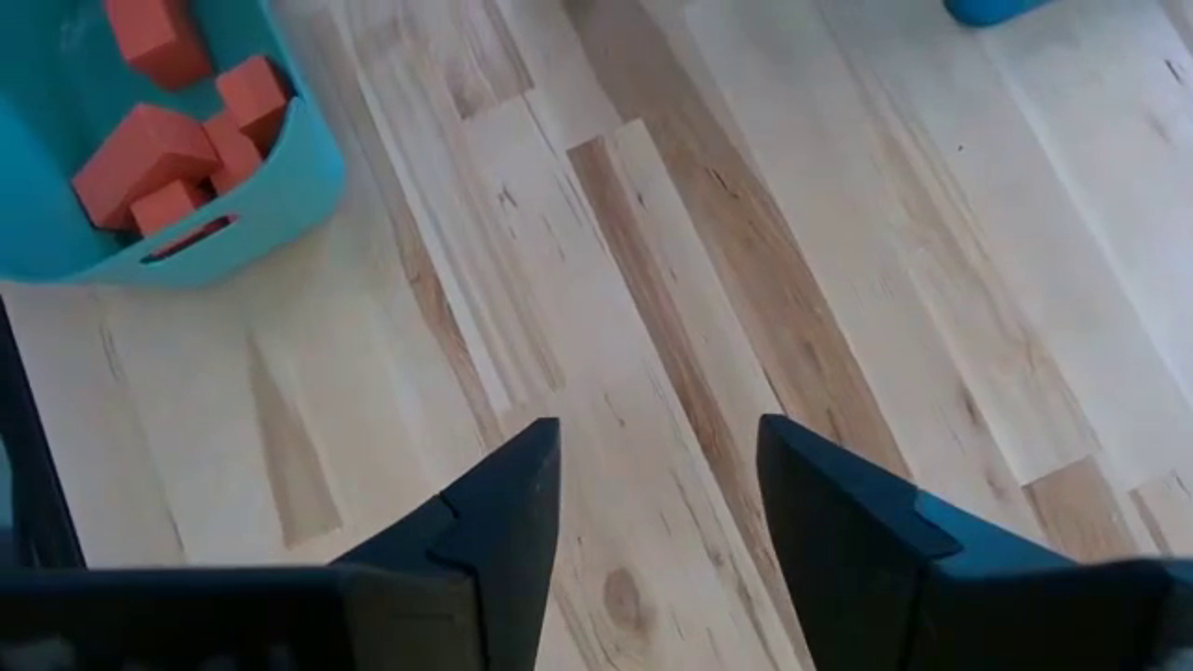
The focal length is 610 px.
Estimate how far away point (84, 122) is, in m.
0.329
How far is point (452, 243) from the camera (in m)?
0.321
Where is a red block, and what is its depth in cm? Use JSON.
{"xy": [155, 151], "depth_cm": 28.7}
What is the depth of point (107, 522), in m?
0.315
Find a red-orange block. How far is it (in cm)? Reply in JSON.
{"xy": [254, 86], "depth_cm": 30.1}
